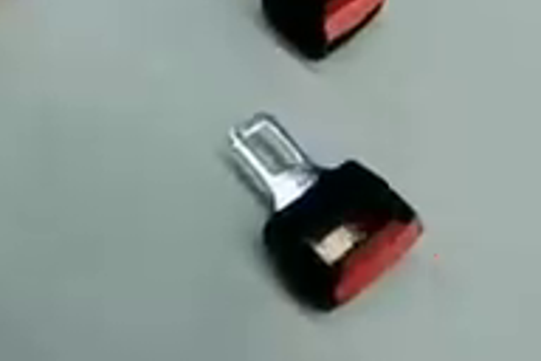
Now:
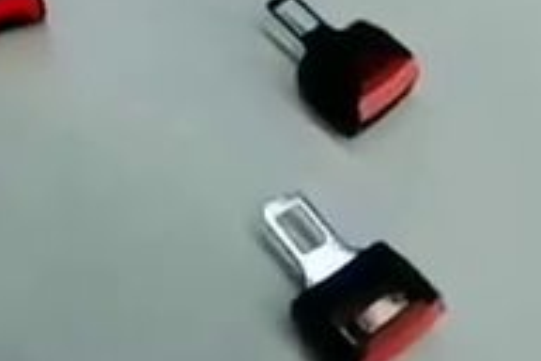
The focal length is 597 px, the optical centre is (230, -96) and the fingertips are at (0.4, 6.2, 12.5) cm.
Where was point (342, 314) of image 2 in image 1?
[315, 236]
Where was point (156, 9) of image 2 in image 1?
out of view
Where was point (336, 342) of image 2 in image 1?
[311, 266]
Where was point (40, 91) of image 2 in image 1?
[8, 29]
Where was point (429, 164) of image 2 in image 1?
[399, 84]
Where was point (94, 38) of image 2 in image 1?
out of view
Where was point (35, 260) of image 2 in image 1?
[5, 199]
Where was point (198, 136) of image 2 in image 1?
[164, 64]
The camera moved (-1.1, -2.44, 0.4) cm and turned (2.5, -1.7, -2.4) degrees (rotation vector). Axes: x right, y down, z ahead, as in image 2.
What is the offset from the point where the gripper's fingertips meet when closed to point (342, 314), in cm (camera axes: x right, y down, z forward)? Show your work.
In image 1: (315, 236)
Lens distortion: too large to triangulate
Estimated depth ≈ 18.2 cm
Right of the camera ≈ 4.2 cm
Down from the camera ≈ 15.3 cm
From the fingertips = (right, down, depth) − fingertips = (4.2, 15.3, 18.2) − (0.4, 6.2, 12.5) = (3.8, 9.1, 5.7) cm
Would closing now pinch that exact spot? no
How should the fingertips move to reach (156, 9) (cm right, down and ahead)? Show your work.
In image 1: out of view, so can't triangulate
Estimated depth ≈ 32.8 cm
Right of the camera = (x − centre x) × depth / focal length = (156 − 230) × 32.8 / 597 = -4.1 cm
Down from the camera = (y − centre y) × depth / focal length = (9 − (-96)) × 32.8 / 597 = 5.8 cm
From the fingertips = (right, down, depth) − fingertips = (-4.1, 5.8, 32.8) − (0.4, 6.2, 12.5) = (-4.5, -0.4, 20.3) cm
Would closing now pinch that exact spot? no
